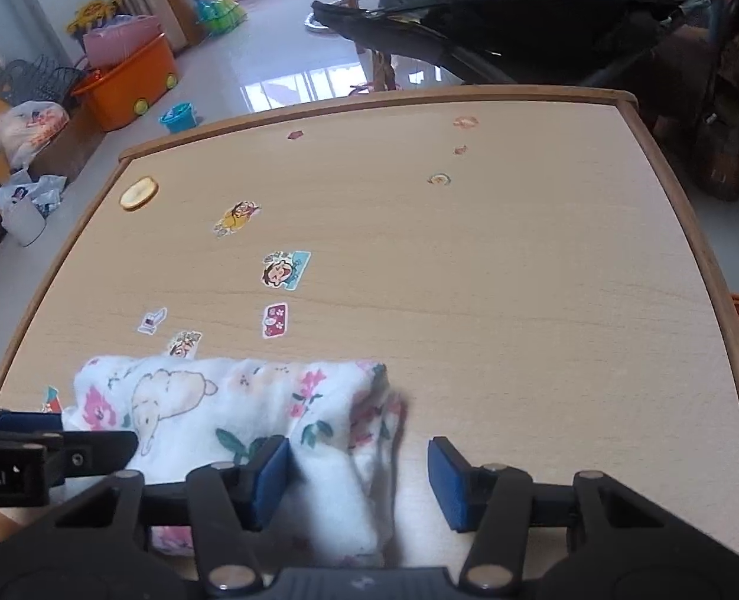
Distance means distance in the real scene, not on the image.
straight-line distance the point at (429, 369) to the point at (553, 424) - 6.1 centimeters
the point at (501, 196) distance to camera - 25.5 centimeters
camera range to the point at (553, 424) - 16.7 centimeters
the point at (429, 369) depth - 19.5 centimeters
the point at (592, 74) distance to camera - 53.0 centimeters
